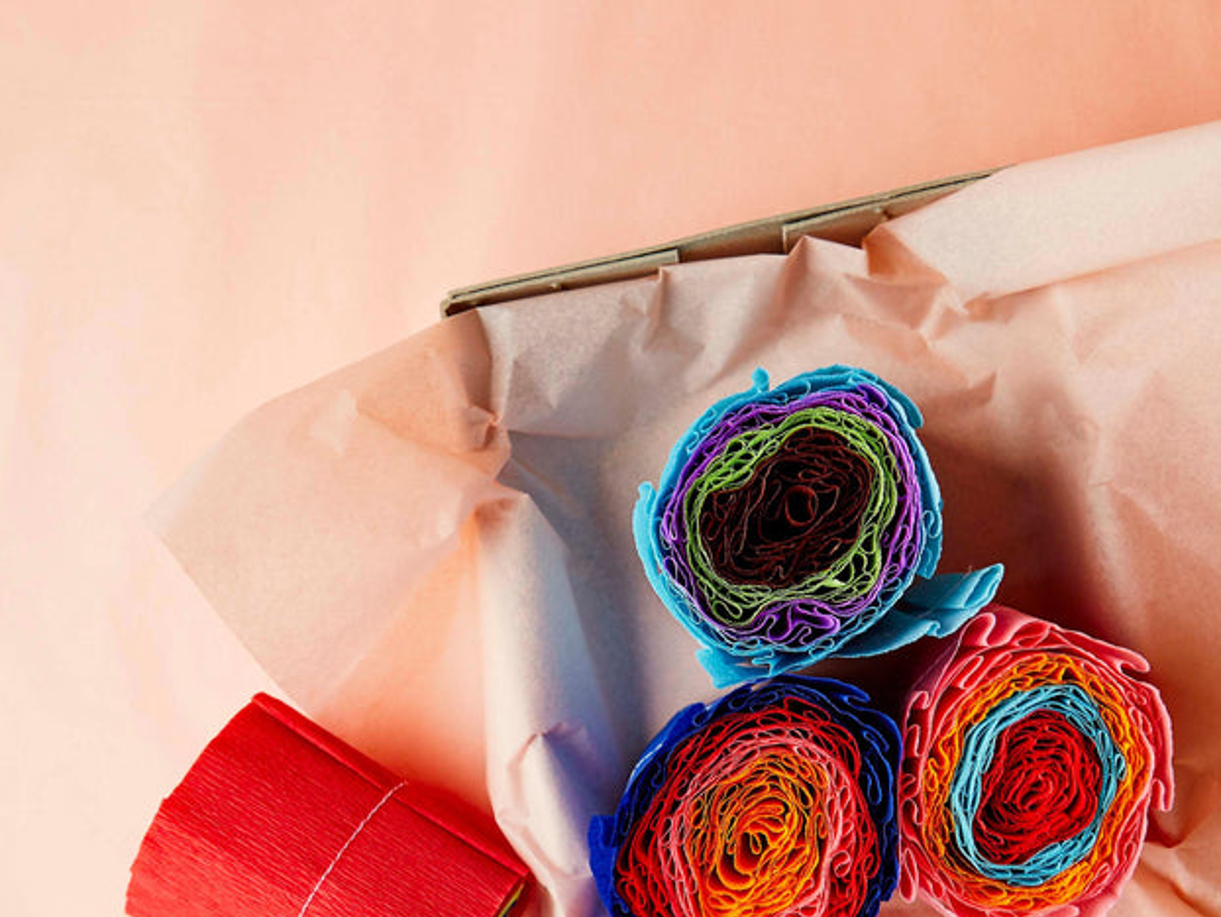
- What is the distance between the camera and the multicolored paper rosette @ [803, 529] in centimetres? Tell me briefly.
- From the viewpoint of this photo, the multicolored paper rosette @ [803, 529] is 41.6 centimetres away.
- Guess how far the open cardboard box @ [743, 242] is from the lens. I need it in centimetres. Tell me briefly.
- The z-distance from the camera to the open cardboard box @ [743, 242] is 44.8 centimetres.
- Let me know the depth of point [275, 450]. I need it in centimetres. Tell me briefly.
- The distance between the lens and point [275, 450] is 43.1 centimetres.
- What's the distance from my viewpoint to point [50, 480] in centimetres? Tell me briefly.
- In this image, the depth of point [50, 480] is roughly 50.6 centimetres.
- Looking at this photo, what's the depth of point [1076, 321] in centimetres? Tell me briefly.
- Looking through the camera, point [1076, 321] is about 44.4 centimetres away.
